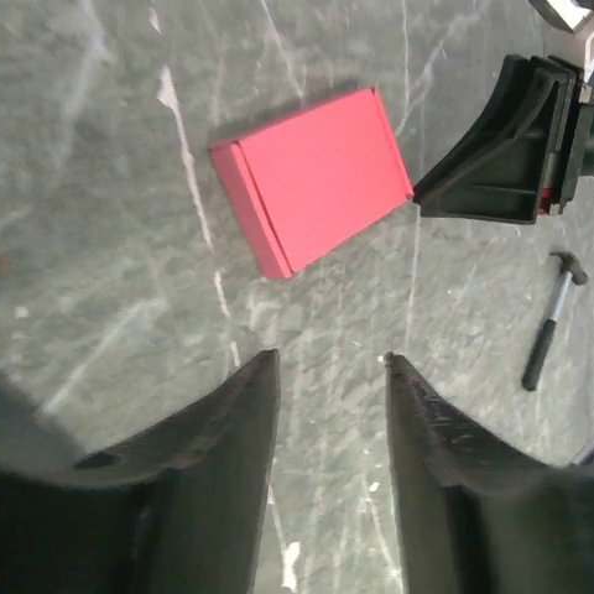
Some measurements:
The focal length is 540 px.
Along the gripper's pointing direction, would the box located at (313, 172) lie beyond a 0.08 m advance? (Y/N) Y.
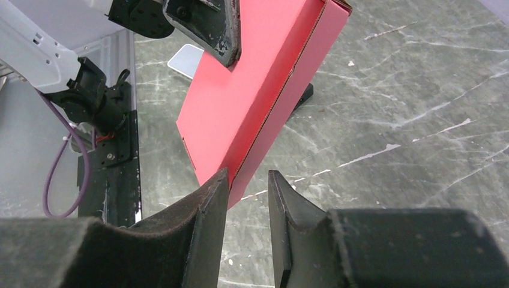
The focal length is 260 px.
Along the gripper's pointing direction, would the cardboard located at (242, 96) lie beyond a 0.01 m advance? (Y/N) Y.
